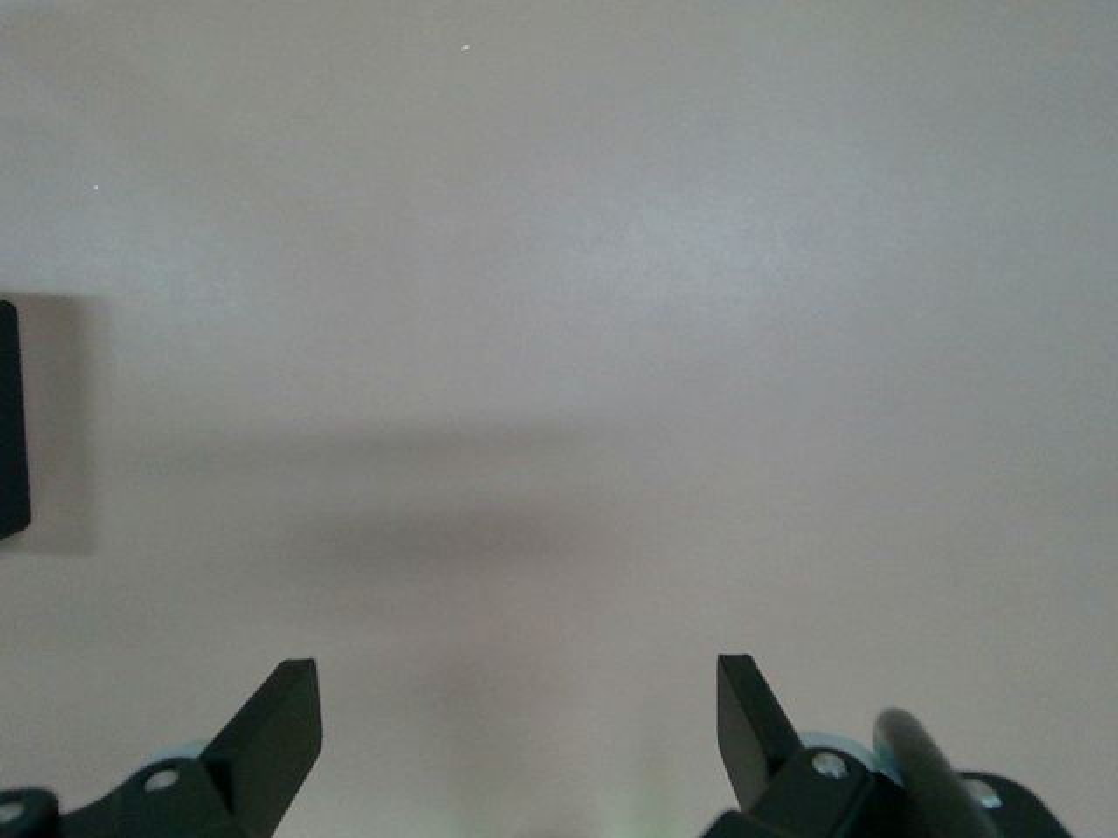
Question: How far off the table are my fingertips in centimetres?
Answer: 45.6

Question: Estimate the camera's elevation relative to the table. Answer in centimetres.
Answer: 60.9

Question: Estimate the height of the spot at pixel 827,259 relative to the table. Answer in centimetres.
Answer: 0.0

